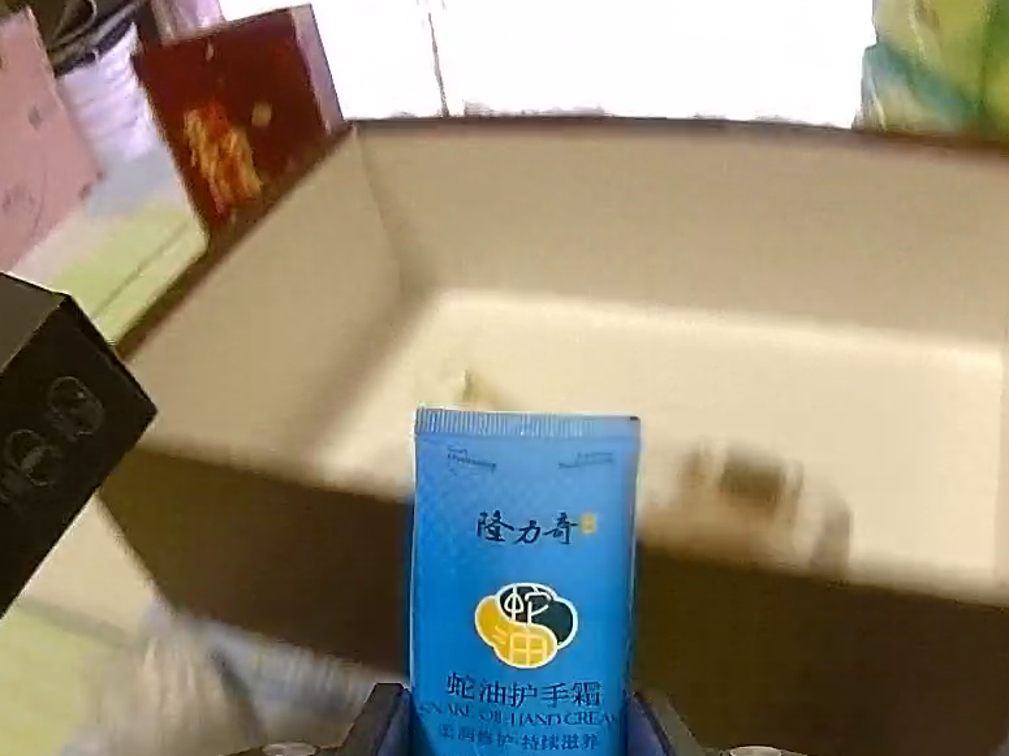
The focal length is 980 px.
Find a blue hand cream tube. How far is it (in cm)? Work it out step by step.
Location: (525, 621)
Edge pixels: (413, 693), (622, 700)
Size in pixels = sqrt((622 - 413)**2 + (700 - 693)**2) = 209 px
True size ~ 2.7 cm
Depth = focal length * true size / size in pixels = 980 * 2.7 / 209 = 12.7 cm
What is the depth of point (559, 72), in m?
1.421
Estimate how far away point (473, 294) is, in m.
0.529
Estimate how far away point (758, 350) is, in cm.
45.4
